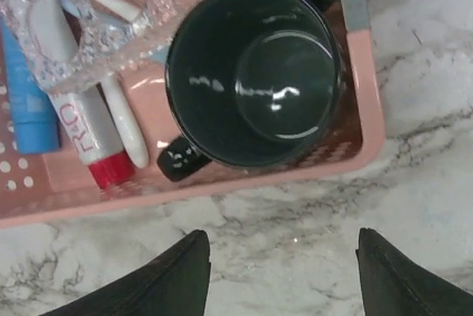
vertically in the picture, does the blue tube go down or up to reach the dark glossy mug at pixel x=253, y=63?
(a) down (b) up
b
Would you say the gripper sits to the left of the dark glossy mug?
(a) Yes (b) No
b
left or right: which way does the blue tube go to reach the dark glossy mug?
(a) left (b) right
b
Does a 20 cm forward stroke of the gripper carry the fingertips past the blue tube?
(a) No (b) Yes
b
